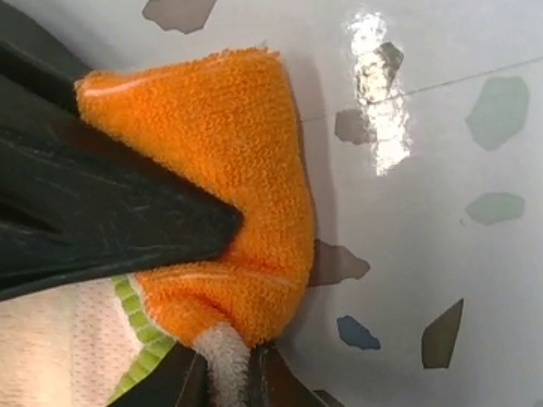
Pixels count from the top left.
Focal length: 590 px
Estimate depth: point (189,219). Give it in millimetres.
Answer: ~118 millimetres
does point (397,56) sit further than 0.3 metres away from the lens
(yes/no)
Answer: no
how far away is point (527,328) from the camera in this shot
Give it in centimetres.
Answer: ~12.6 centimetres
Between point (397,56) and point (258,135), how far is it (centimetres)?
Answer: ~3.5 centimetres
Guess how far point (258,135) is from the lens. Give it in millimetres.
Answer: ~123 millimetres
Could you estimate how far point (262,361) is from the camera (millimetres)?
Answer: ~112 millimetres
